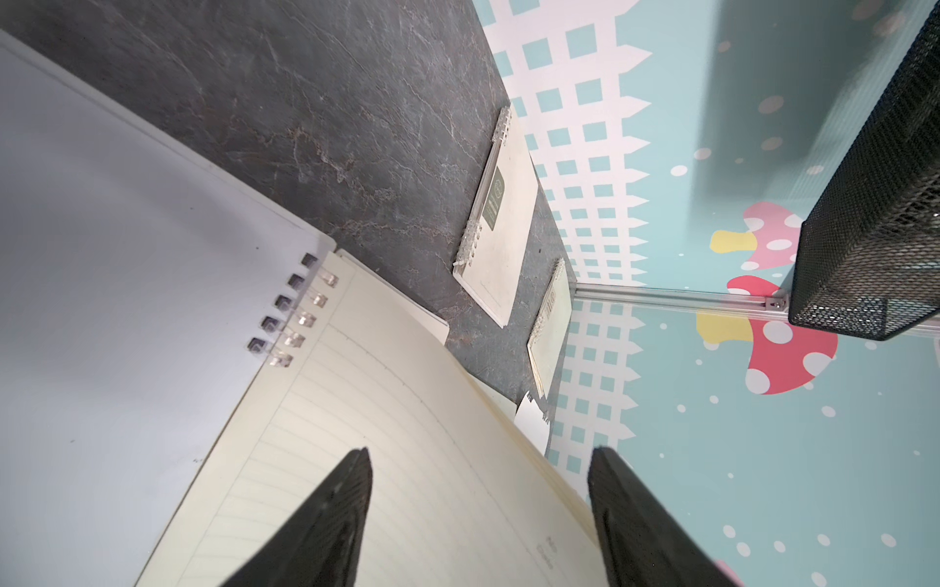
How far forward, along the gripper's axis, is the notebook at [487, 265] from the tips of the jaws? 272 mm.
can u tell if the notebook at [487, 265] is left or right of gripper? Right.
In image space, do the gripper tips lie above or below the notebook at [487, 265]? Below.
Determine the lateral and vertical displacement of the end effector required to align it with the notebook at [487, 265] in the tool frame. Right 15 mm, down 58 mm.
